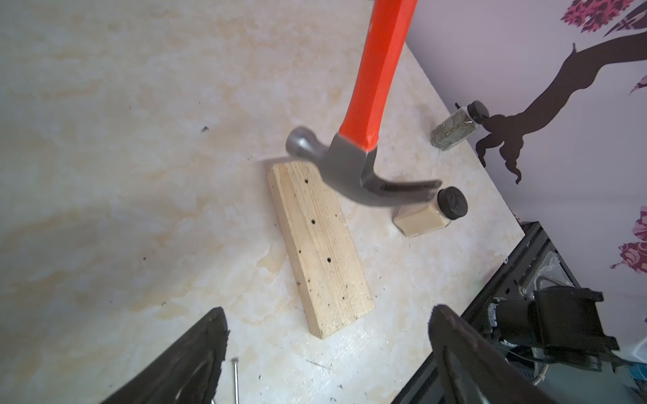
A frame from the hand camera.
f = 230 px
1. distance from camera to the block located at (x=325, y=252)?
Approximately 0.280 meters.
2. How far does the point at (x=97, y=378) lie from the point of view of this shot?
Approximately 0.198 meters.
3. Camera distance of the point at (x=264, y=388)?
Approximately 0.241 meters.
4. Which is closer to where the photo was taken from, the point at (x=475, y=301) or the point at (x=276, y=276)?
The point at (x=276, y=276).
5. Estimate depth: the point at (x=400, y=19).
Approximately 0.098 meters.
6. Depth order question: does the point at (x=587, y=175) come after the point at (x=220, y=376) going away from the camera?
Yes.
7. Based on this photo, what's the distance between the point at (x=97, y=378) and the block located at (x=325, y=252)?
Approximately 0.232 meters.
